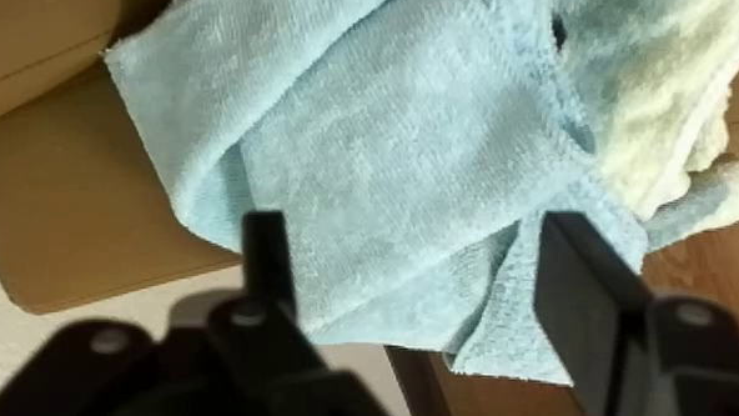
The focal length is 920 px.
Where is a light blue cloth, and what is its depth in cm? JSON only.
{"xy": [345, 93], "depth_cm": 28.6}
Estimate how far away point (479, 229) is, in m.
0.280
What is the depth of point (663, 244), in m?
0.345
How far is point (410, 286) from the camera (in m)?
0.322
